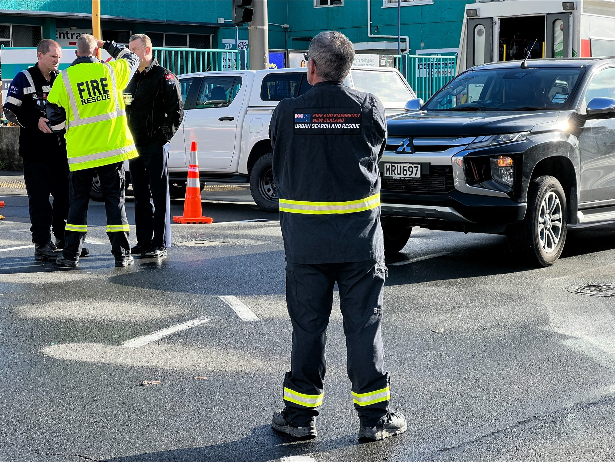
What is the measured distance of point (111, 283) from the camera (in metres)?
7.29

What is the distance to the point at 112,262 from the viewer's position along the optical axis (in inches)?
325

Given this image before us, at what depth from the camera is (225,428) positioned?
4020mm

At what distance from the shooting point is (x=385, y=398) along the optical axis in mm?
3855

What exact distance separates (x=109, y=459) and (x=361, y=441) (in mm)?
1086

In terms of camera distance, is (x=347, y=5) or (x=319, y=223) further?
(x=347, y=5)

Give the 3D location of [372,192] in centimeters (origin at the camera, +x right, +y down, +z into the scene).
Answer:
(29, -17, 387)

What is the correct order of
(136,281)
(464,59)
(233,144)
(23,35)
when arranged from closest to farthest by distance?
1. (136,281)
2. (233,144)
3. (464,59)
4. (23,35)

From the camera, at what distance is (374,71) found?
1266 centimetres

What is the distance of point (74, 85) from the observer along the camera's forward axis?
24.8 feet

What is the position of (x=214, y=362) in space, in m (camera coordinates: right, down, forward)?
(-0.53, 0.76, 5.04)

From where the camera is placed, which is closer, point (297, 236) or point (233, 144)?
point (297, 236)

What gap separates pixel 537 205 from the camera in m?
7.64

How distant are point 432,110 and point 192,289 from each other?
3.42m

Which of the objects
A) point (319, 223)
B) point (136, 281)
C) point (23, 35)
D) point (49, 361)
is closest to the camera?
point (319, 223)

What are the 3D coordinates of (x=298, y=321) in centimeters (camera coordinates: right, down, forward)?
(-4, 40, 386)

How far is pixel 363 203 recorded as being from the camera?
3.81 m

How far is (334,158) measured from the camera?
3.75 metres

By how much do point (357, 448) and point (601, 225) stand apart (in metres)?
8.02

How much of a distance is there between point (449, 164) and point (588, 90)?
1974mm

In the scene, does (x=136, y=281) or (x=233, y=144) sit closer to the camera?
(x=136, y=281)

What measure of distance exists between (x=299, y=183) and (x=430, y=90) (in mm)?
18088

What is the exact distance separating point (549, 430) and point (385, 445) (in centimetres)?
77
